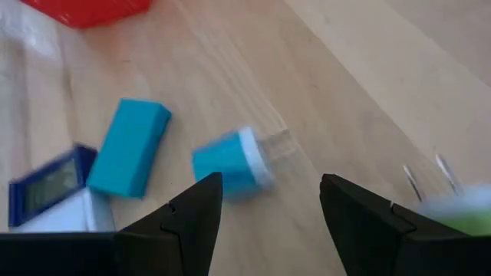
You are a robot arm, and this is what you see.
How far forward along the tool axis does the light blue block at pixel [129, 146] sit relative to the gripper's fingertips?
5.2 cm.

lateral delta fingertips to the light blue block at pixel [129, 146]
Left: 8.6 cm.

